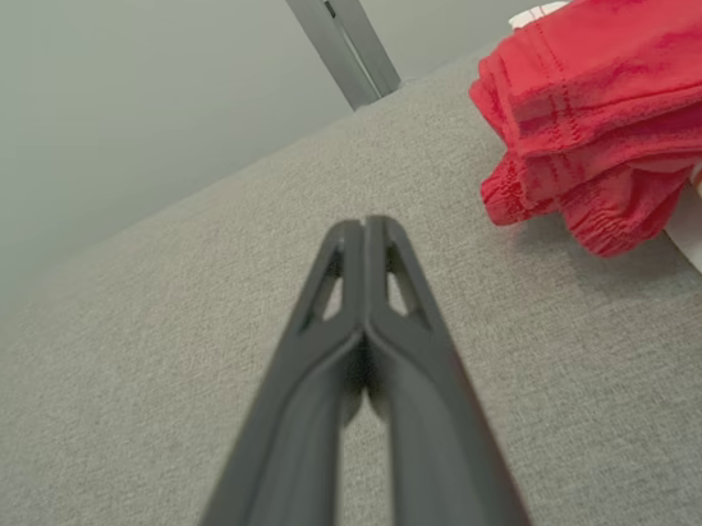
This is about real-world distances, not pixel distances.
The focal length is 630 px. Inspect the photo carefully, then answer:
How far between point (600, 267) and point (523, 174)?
0.199ft

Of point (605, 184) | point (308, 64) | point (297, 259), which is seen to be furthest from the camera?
point (308, 64)

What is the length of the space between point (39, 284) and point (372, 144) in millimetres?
332

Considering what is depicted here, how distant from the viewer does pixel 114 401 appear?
35.1 cm

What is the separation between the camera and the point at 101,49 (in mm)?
744

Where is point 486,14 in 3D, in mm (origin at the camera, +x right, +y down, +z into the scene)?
(162, -295, 730)

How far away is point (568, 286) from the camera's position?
254 mm

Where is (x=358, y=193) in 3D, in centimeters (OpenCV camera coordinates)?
(0.5, -4.1, 37.5)

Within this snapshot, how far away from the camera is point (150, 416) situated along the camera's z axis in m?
0.326

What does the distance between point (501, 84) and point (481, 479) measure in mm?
198

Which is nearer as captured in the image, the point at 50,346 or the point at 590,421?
the point at 590,421

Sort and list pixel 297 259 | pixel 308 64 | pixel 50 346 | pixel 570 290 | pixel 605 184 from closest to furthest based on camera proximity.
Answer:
pixel 605 184 < pixel 570 290 < pixel 297 259 < pixel 50 346 < pixel 308 64

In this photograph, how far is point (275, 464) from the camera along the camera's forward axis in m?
0.068

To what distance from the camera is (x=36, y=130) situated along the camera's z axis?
2.658 feet

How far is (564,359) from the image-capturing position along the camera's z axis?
23.6cm

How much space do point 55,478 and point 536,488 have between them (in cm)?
24.2

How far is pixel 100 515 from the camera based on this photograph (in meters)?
0.299

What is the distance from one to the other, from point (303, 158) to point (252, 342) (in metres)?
0.176

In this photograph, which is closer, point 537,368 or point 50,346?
point 537,368

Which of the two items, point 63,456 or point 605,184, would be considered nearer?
point 605,184

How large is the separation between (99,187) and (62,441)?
0.583 m

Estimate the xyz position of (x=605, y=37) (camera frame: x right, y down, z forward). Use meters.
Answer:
(0.090, -0.079, 0.216)

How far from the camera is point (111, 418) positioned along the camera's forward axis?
34.2cm
